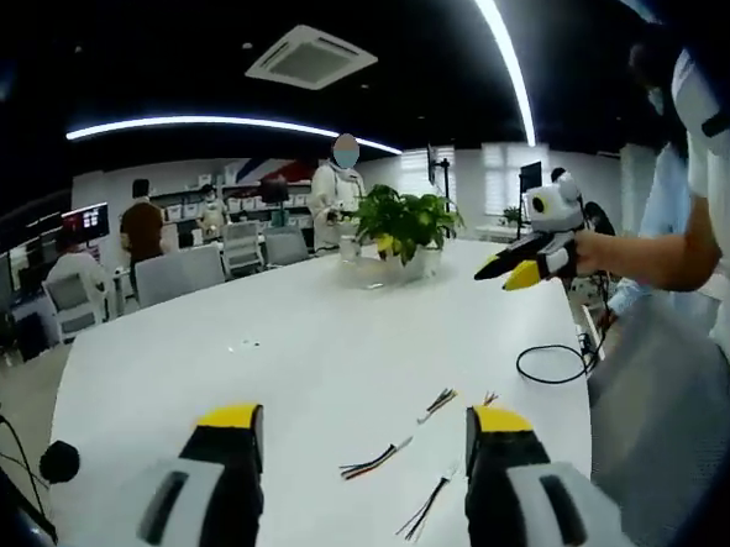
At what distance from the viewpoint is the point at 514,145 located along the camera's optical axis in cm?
440.0

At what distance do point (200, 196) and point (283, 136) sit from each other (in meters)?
2.149

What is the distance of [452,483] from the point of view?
181 mm

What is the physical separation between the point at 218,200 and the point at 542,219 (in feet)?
14.516

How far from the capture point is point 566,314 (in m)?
0.524

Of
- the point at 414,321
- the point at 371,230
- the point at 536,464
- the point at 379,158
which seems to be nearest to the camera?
the point at 536,464

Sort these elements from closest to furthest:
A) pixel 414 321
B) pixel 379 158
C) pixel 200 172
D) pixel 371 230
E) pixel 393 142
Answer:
pixel 414 321, pixel 371 230, pixel 200 172, pixel 393 142, pixel 379 158

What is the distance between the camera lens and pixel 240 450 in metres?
0.063

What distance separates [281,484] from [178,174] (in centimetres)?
557.0

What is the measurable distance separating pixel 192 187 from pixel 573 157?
7.652 metres

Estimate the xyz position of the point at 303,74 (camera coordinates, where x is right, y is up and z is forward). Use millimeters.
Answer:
(-672, 2155, 2146)

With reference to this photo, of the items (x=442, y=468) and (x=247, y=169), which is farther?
(x=247, y=169)

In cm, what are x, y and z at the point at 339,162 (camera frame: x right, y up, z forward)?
(-18.1, 77.1, 168.5)

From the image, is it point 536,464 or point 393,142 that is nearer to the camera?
point 536,464

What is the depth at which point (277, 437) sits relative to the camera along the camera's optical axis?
253mm

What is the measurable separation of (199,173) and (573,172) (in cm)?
753.2

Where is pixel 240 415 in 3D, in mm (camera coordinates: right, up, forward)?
(-48, -53, 80)

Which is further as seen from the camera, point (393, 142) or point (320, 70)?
point (393, 142)

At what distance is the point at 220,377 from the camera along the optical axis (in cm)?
36.8

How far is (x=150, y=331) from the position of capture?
52.5cm

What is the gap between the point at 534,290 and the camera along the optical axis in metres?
0.711

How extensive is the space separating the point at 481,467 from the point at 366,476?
0.669 feet

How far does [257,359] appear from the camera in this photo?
0.426m
